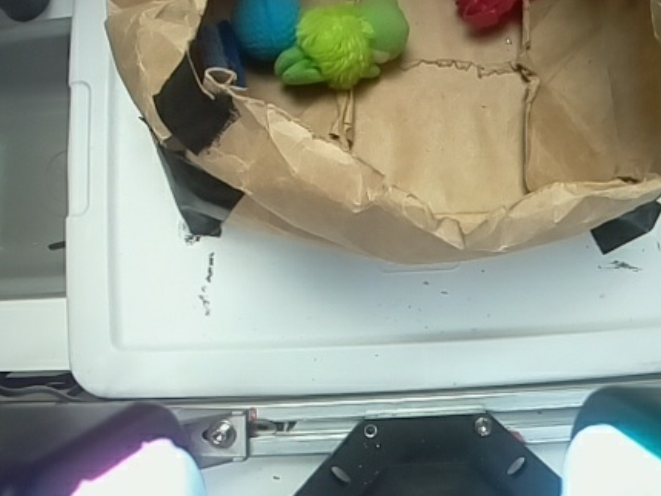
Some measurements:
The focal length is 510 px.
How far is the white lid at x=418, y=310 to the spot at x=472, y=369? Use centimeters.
The distance is about 4.4 cm.
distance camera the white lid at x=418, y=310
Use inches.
The white lid at x=418, y=310 sits about 11.3 in away.
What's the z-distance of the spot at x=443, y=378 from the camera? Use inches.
The camera is 11.1 in from the spot at x=443, y=378.
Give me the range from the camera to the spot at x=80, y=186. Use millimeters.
The spot at x=80, y=186 sits about 308 mm away.
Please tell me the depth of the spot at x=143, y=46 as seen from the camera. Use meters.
That's 0.191 m.
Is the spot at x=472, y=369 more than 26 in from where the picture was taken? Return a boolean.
false
